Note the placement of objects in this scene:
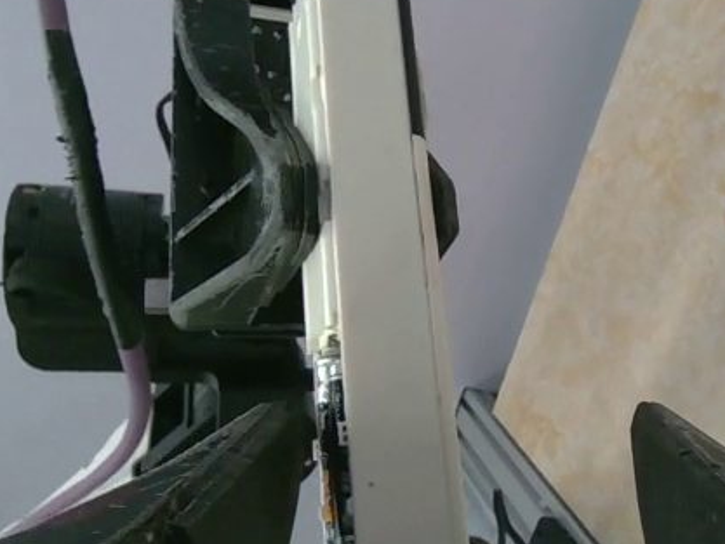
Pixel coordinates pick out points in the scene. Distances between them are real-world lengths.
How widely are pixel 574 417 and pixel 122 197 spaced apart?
409 mm

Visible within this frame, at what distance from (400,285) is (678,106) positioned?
478 millimetres

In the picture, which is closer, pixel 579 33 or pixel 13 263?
pixel 13 263

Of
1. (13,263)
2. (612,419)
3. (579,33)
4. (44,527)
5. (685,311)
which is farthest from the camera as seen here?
(579,33)

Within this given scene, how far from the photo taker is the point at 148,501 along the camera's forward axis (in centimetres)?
9.5

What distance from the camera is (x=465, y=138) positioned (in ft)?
2.27

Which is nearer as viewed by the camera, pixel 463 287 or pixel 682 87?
pixel 682 87

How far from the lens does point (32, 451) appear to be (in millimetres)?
691

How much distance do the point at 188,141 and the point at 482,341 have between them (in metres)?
0.57

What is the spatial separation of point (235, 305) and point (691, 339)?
37.8 cm

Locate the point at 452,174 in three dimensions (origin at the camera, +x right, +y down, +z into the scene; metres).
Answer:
(0.086, -0.090, 0.700)

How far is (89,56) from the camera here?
61.2 centimetres

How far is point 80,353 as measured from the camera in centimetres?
31.5

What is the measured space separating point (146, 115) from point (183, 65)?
427 millimetres

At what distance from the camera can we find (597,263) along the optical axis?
60.1 centimetres

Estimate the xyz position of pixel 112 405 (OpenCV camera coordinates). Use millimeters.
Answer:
(-215, 118, 693)

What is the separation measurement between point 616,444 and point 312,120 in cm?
44.5

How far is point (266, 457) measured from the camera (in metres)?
0.13

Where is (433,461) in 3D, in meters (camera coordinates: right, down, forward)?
(0.013, 0.035, 0.136)

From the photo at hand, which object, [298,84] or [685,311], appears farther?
[685,311]

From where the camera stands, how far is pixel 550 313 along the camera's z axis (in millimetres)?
655

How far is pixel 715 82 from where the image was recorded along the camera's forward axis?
1.680 feet

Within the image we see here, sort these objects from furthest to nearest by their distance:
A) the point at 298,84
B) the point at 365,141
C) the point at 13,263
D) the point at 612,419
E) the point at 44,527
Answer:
the point at 612,419 > the point at 13,263 > the point at 298,84 > the point at 365,141 > the point at 44,527
